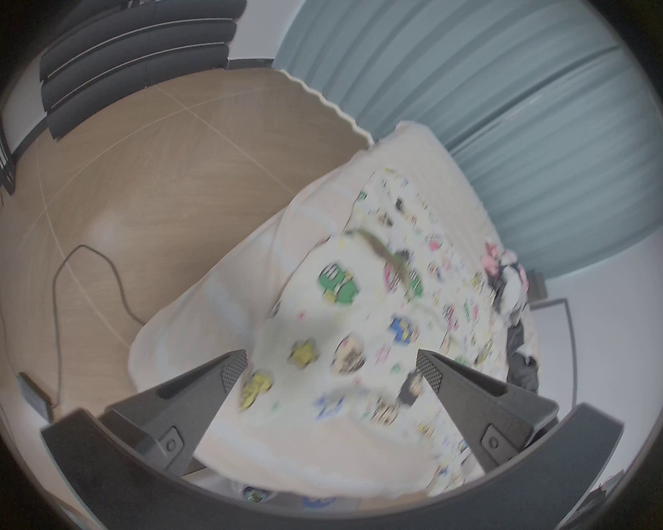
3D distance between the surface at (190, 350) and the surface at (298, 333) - 9.4 centimetres.
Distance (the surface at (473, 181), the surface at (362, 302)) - 155.5 centimetres.
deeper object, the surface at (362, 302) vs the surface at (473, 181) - The surface at (473, 181).
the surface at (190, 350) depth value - 11.5 centimetres.
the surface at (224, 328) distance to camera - 13.3 centimetres.
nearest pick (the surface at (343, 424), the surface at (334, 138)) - The surface at (343, 424).
